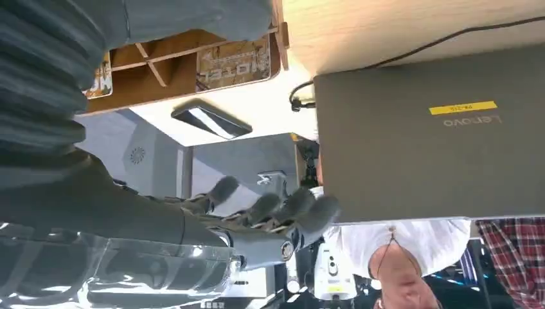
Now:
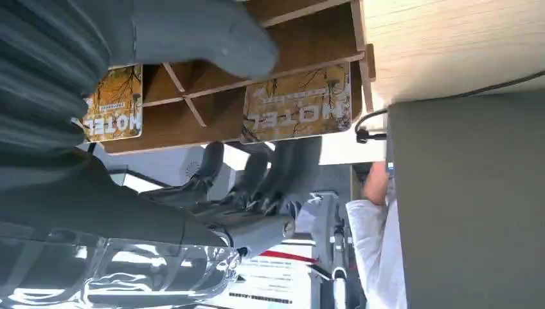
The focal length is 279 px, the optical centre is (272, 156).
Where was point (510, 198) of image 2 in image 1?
[394, 139]
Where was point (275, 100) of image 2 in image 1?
[219, 61]
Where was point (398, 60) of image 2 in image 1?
[317, 38]
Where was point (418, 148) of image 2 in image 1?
[335, 109]
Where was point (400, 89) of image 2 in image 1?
[321, 63]
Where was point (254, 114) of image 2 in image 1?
[205, 71]
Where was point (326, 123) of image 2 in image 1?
[254, 74]
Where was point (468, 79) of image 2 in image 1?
[370, 54]
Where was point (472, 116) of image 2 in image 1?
[374, 83]
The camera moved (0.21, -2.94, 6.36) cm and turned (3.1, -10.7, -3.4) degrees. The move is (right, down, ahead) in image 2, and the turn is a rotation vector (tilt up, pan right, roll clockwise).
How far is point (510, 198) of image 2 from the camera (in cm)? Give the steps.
Match in image 1: (394, 139)
Lens distortion: small
With the camera's turn undone = (394, 139) rotated by (-3.1, 10.7, 3.4) degrees = (463, 163)
Parallax in x = 463 - 510 = -47 px
Pixels from centre = 463 - 272 = 191 px
Depth = (focal length * move right - pixels from centre * move ahead) / parallax = (279 * 0.21 - 191 * 6.36) / (-47) = (58.59 - 1214.76) / (-47) = -1156.17 / (-47) = 24.6 cm
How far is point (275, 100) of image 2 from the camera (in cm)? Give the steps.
Match in image 1: (219, 61)
Lens distortion: small
With the camera's turn undone = (219, 61) rotated by (-3.1, 10.7, 3.4) degrees = (277, 78)
Parallax in y = 78 - 100 = -22 px
Pixels from centre = 78 - 156 = -78 px
Depth = (focal length * move down - pixels from centre * move ahead) / parallax = (279 * (-2.94) - (-78) * 6.36) / (-22) = (-820.26 - (-496.08)) / (-22) = -324.18 / (-22) = 14.7 cm
